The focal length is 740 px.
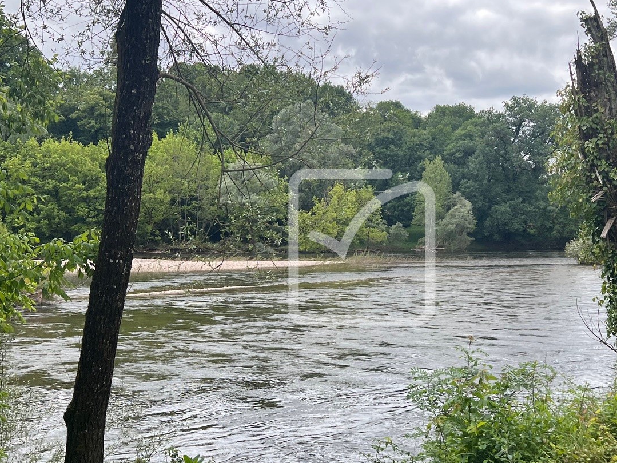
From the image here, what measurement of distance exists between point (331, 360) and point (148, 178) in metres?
30.5

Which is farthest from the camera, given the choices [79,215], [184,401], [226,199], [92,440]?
[79,215]

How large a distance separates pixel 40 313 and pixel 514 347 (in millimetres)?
17160

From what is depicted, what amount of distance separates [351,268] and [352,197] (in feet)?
22.1

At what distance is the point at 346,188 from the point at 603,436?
54.9m

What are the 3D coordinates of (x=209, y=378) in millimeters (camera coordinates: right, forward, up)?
(-2075, 15796, -3097)

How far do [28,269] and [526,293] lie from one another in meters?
29.1

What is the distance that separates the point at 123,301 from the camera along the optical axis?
20.2ft

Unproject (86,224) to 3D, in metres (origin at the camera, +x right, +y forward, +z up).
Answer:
(-13.03, 44.97, 0.37)

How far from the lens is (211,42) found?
7.75 metres

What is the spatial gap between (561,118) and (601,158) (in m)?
1.10

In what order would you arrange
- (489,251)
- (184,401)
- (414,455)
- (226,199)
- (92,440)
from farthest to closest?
1. (489,251)
2. (184,401)
3. (414,455)
4. (226,199)
5. (92,440)

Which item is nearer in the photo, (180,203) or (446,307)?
(180,203)

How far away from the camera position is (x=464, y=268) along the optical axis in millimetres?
50123

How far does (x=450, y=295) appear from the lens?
32.5m

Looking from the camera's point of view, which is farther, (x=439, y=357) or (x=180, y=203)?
(x=439, y=357)

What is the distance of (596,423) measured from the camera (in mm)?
7051

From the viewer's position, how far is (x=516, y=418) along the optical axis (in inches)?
286

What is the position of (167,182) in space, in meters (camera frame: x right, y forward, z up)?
(-7.47, 40.30, 2.63)

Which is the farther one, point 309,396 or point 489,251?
point 489,251

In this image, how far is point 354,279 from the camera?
42068mm

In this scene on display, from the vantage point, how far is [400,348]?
62.2 ft

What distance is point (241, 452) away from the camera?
10.4 meters
